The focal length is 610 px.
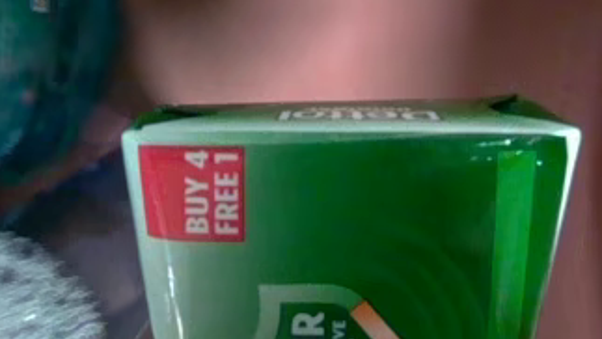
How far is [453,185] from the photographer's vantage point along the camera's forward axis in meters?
0.062

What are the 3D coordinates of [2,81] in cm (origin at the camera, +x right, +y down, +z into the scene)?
(-7.0, -2.1, 14.3)

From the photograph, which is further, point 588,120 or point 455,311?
point 588,120

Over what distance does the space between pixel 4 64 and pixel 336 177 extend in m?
0.110

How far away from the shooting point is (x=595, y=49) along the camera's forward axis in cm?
17.2

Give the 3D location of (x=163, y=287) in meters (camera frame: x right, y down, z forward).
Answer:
(-0.015, 0.013, 0.068)

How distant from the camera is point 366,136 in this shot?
62mm

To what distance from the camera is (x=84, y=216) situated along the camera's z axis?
141 mm

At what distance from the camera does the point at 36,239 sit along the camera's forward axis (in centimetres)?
12.0

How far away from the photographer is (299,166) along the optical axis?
0.206ft

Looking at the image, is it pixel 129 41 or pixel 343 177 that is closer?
pixel 343 177

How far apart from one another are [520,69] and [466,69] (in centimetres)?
1.6

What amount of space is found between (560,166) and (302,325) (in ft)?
0.107

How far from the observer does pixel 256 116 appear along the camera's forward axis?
6.7 centimetres

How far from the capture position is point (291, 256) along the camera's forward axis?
66mm

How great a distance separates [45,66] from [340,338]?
125mm

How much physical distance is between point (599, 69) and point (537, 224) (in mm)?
126

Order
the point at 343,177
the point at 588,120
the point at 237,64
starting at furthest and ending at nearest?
1. the point at 237,64
2. the point at 588,120
3. the point at 343,177

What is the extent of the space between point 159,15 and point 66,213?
0.079m

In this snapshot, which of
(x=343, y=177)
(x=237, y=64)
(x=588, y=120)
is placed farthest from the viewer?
(x=237, y=64)

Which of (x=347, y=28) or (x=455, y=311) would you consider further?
(x=347, y=28)

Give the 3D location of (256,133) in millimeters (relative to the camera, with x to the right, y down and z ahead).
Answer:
(-5, -4, 63)

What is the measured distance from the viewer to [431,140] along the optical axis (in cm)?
6.1
